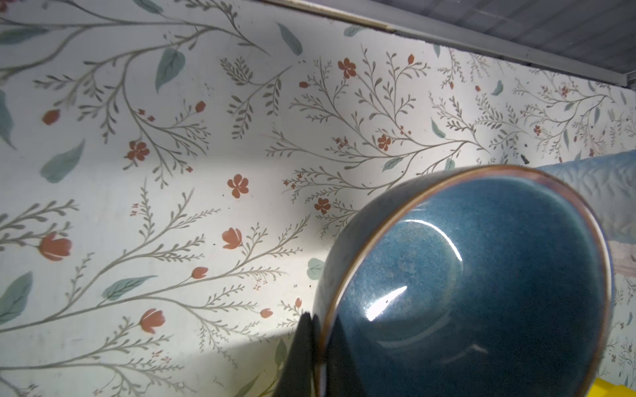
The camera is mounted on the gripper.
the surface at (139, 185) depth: 15.9 centimetres
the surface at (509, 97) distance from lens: 29.5 centimetres
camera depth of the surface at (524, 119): 30.5 centimetres
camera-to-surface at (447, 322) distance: 14.4 centimetres
